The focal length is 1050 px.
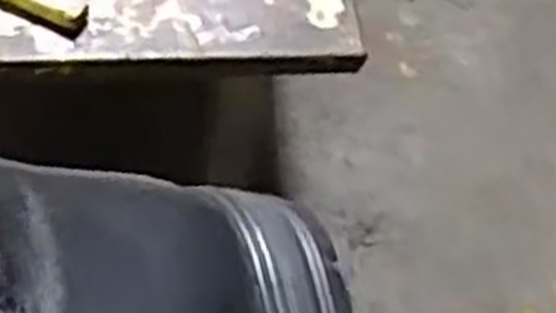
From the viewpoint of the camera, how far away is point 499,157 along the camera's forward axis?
952 millimetres

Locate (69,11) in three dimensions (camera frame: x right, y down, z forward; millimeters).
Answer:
(-99, -69, 494)

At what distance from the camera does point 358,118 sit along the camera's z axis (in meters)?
0.938

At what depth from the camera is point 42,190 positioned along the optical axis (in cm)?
28.9

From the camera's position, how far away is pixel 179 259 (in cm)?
30.7

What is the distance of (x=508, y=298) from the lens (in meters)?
0.913

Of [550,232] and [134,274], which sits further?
[550,232]

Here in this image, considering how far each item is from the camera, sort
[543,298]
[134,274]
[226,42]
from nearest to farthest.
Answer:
[134,274]
[226,42]
[543,298]

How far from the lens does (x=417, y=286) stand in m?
0.898

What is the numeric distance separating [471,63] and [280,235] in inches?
26.65

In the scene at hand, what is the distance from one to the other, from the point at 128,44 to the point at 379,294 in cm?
44.2

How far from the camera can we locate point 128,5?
0.516 m

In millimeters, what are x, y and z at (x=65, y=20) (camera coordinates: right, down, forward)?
(-101, -65, 494)

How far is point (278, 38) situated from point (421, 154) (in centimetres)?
44.3

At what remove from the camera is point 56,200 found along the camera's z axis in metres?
0.289

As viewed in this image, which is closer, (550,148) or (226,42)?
(226,42)

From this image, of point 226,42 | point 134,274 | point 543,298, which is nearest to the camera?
point 134,274

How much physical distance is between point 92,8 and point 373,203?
46.1 centimetres

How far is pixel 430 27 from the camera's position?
1020mm

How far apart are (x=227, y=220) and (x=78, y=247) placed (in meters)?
0.063

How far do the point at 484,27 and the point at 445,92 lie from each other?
9.4 cm

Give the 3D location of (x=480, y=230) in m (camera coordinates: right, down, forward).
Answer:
(0.171, 0.063, 0.933)
